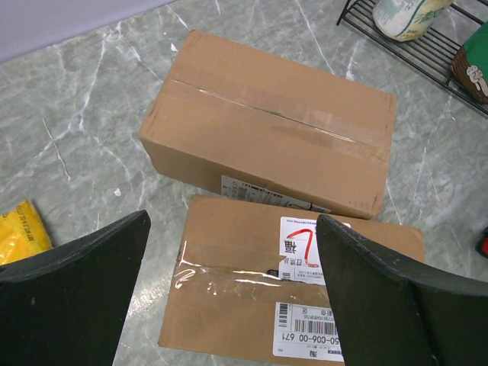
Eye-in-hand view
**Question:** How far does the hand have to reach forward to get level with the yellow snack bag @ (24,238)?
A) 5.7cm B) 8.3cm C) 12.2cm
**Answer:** B

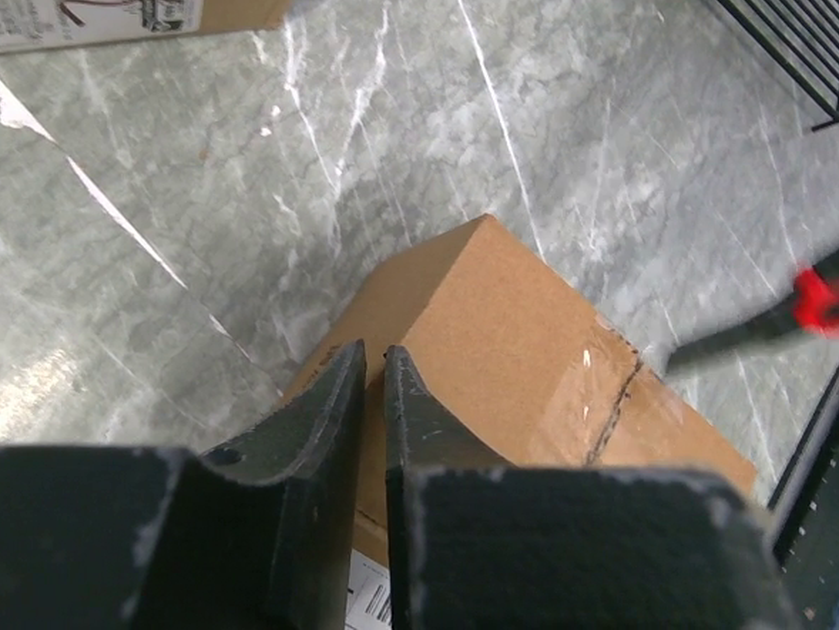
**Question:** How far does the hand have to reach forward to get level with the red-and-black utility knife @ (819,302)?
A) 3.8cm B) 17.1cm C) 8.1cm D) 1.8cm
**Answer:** D

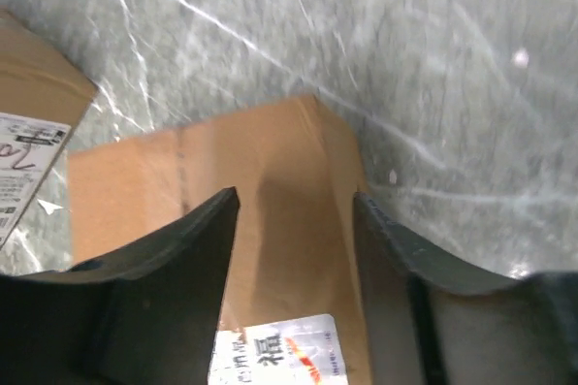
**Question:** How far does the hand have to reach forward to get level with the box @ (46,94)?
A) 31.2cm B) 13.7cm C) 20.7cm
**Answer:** B

